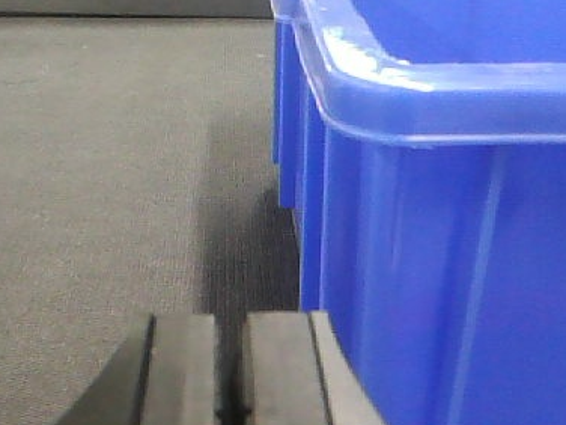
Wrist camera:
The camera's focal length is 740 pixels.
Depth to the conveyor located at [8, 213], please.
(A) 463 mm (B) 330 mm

(A) 463 mm

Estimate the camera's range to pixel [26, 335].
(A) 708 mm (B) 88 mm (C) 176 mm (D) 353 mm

(D) 353 mm

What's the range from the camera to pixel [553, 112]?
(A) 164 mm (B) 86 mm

(A) 164 mm

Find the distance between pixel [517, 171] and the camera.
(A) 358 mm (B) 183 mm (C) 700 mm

(B) 183 mm

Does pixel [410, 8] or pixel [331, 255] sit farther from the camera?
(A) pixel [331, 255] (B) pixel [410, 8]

(B) pixel [410, 8]

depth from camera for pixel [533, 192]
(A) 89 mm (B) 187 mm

(B) 187 mm

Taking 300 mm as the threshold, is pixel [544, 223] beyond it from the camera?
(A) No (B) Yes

(A) No

